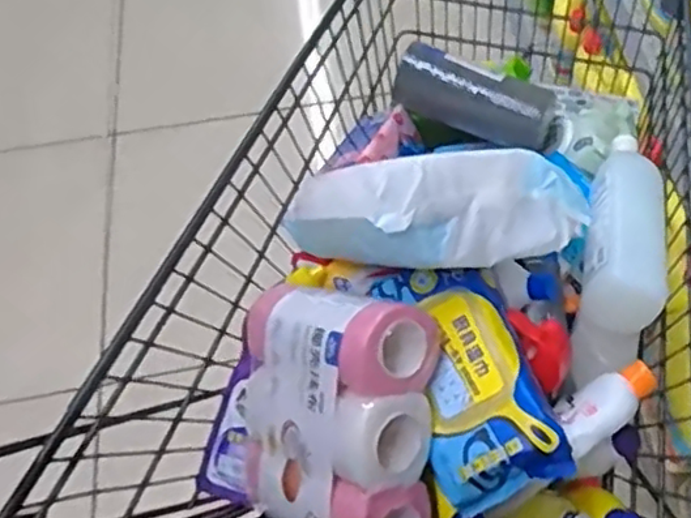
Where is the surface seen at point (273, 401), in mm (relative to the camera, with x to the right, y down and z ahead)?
(-57, 123, 698)

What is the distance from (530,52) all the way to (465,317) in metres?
0.510

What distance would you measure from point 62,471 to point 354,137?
0.526 meters

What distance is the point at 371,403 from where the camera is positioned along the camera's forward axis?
1.974 ft

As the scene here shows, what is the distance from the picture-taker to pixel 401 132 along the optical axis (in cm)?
94.0

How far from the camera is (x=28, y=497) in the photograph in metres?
0.580

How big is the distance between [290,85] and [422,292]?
0.261 meters

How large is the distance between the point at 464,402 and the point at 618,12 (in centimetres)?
57.3

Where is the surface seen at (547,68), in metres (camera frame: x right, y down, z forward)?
(0.285, -0.267, 1.013)

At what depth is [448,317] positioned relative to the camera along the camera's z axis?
0.659 metres

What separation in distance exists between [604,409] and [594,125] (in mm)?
382

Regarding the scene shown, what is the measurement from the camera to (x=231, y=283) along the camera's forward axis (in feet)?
2.651

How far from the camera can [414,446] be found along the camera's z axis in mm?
621

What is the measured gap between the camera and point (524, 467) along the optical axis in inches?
24.20

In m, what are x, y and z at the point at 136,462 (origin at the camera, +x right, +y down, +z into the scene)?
(-0.174, 0.175, 0.720)

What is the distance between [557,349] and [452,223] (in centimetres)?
16.0

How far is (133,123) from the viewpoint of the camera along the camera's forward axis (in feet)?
6.585

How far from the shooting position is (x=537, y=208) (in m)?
0.646
